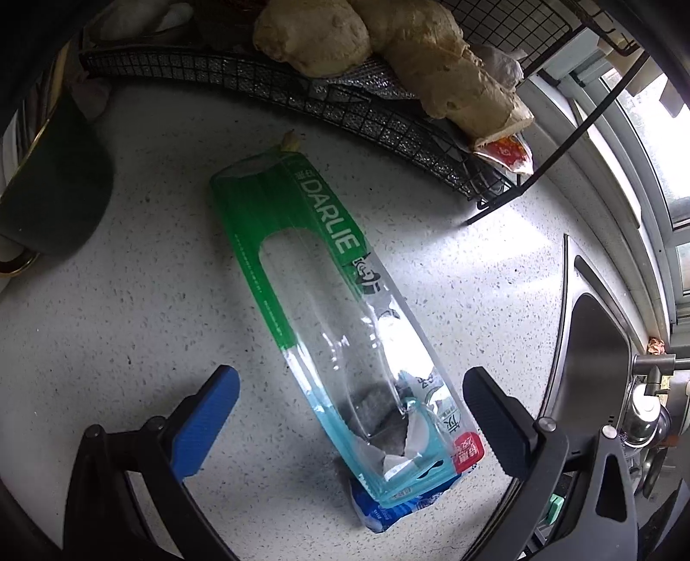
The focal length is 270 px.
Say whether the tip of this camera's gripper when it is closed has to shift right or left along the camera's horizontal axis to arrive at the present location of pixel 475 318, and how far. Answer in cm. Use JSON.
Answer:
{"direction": "right", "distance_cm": 8.6}

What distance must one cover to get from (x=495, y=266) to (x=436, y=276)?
58 mm

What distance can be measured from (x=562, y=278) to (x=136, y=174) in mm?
368

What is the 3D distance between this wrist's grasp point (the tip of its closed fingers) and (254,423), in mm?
61

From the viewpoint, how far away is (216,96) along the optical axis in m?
0.129

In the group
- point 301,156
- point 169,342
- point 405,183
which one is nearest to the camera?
point 169,342

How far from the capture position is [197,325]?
11.7 cm

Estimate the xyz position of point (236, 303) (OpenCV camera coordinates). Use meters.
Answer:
(-0.057, 0.007, 0.124)

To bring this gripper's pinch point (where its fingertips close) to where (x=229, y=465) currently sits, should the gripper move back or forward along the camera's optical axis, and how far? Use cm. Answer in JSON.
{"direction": "back", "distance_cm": 2.0}

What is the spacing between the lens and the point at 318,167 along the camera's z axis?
144mm

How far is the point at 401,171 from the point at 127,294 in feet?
0.600

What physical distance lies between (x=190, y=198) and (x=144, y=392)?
0.111 metres

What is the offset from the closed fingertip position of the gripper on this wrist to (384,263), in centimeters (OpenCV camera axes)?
(2.1, -5.0, 1.8)

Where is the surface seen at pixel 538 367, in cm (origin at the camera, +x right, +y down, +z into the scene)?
(16.5, 6.7, 18.0)

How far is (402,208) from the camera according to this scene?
0.157 meters

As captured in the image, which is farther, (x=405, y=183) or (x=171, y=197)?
(x=405, y=183)

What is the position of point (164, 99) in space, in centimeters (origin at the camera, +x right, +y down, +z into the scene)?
(-13.5, -13.8, 11.8)

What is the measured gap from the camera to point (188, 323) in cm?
11.6

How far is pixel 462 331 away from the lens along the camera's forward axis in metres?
0.159

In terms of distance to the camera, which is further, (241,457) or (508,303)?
(508,303)

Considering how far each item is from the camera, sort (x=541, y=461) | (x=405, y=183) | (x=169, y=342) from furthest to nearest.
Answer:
(x=405, y=183) > (x=169, y=342) > (x=541, y=461)

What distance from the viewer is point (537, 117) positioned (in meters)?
0.160

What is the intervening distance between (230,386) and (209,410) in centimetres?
1.9

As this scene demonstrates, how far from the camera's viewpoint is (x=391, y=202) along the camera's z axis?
0.155m

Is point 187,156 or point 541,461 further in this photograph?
point 187,156

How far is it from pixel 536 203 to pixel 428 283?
0.556 ft

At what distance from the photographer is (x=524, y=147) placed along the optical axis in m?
0.123
